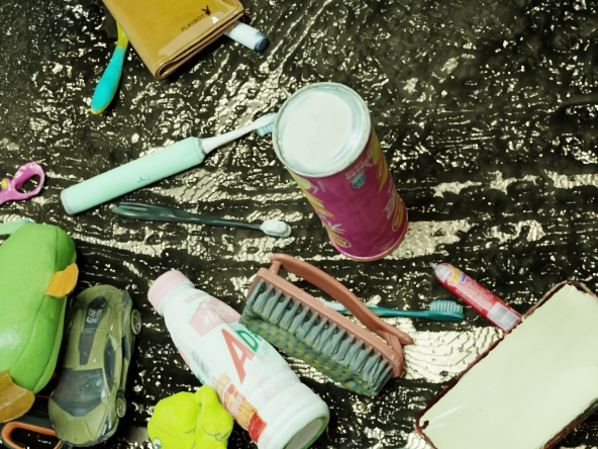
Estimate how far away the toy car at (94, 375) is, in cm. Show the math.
Edges: (117, 288), (76, 446)
Physical span across the line of sight ~ 14.9 cm
Apparent span = sqrt((117 - 76)**2 + (446 - 288)**2) = 163 px
Focal length ~ 930 px
Distance from the camera = focal length * physical span / apparent span = 930 * 14.9 / 163 = 85.0 cm
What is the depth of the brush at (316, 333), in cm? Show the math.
Edges: (252, 279), (402, 370)
Physical span across the line of sight ~ 14.8 cm
Apparent span = sqrt((402 - 252)**2 + (370 - 279)**2) = 175 px
Distance from the camera = focal length * physical span / apparent span = 930 * 14.8 / 175 = 78.7 cm
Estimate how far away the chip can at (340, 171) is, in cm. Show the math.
Edges: (305, 86), (371, 260)
Physical span across the line of sight ~ 14.6 cm
Apparent span = sqrt((371 - 305)**2 + (260 - 86)**2) = 186 px
Distance from the camera = focal length * physical span / apparent span = 930 * 14.6 / 186 = 73.0 cm
